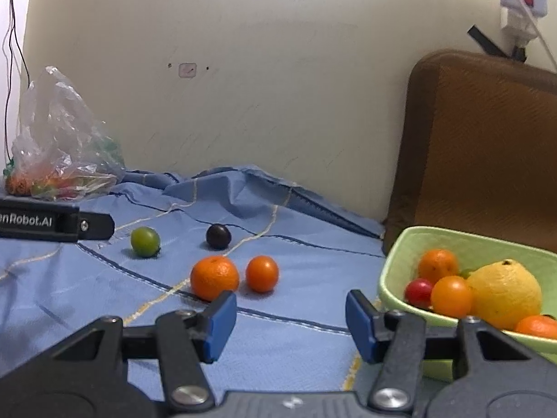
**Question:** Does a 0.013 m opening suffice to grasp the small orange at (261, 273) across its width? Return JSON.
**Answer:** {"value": false}

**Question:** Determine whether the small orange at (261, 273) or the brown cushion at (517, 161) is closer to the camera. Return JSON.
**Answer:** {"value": "small orange"}

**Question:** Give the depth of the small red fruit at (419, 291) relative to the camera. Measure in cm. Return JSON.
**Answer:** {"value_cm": 25.3}

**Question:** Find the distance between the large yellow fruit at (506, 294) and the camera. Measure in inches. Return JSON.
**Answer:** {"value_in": 7.4}

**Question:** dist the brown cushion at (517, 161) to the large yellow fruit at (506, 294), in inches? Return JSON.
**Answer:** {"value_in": 11.5}

